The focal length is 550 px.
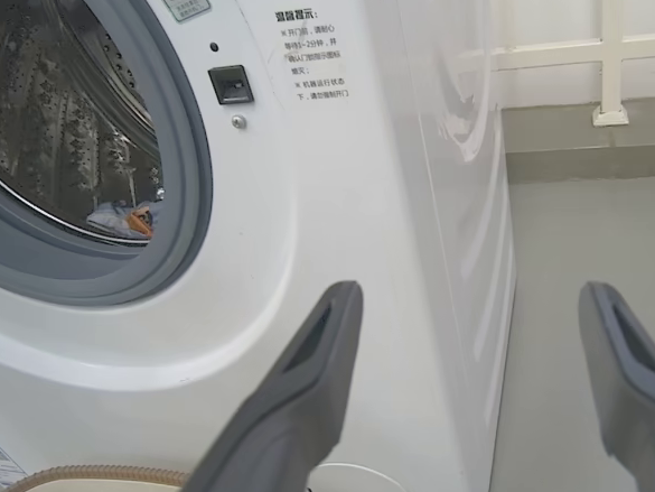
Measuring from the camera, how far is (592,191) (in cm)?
99.1

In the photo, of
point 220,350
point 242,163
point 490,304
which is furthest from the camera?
point 490,304

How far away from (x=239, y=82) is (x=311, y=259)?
0.385 feet

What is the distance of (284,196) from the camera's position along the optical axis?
35.9 cm

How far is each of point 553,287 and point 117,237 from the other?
583 millimetres

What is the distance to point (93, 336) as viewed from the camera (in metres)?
0.530

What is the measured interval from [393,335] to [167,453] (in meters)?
0.287

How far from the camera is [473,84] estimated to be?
0.493 metres

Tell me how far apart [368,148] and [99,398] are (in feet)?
1.211

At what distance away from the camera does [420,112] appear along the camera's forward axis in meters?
0.340

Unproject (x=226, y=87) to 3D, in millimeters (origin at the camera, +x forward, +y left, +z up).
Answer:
(341, 58, 94)

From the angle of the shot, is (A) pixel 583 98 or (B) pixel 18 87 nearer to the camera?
(B) pixel 18 87

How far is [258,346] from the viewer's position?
430 millimetres

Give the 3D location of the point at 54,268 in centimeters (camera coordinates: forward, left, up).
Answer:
(52.6, 22.7, -1.8)

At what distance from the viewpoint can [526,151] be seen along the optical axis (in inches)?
39.45

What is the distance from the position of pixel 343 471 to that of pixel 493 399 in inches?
7.52

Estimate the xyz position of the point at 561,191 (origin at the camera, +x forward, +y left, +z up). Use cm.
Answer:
(102.2, -46.3, 10.6)

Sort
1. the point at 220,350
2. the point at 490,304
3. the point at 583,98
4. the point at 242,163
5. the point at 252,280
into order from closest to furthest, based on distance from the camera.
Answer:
the point at 242,163 < the point at 252,280 < the point at 220,350 < the point at 490,304 < the point at 583,98

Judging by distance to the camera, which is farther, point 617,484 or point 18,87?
point 18,87

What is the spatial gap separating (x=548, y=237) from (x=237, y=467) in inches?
36.36

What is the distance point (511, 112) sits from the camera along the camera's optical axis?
3.751 feet

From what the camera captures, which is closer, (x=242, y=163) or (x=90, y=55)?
(x=242, y=163)

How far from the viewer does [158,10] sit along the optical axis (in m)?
0.329
